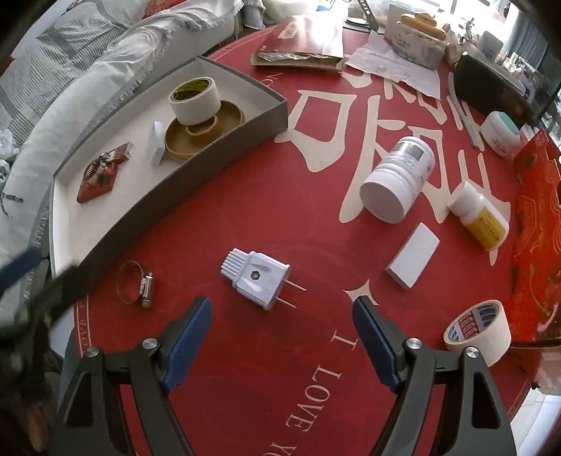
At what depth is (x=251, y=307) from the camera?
145 millimetres

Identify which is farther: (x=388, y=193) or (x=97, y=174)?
(x=97, y=174)

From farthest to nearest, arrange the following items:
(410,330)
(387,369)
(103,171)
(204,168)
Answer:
1. (103,171)
2. (204,168)
3. (410,330)
4. (387,369)

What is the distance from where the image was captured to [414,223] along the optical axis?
0.520ft

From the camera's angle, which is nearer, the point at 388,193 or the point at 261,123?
the point at 388,193

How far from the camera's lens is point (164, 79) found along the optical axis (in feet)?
0.76

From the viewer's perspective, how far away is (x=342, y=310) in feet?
0.46

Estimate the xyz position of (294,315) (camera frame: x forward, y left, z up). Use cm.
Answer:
(14.1, -1.0, -5.9)

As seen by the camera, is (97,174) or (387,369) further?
(97,174)

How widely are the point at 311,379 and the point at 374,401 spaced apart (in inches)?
2.08

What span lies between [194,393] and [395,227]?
0.666 ft

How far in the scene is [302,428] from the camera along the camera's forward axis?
4.26 inches

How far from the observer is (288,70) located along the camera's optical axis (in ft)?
0.82

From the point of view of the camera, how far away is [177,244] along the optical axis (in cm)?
16.6

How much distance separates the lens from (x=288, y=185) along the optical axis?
17.8 centimetres

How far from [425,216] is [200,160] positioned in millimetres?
191

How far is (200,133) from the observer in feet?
0.60

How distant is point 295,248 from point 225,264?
0.167ft

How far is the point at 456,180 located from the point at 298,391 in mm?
241

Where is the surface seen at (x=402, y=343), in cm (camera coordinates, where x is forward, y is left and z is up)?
(6.9, -4.9, -4.5)

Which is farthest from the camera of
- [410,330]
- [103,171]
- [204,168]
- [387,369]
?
[103,171]

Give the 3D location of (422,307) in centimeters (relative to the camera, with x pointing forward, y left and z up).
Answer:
(13.4, -10.8, -5.9)

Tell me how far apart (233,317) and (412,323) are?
13.1 cm
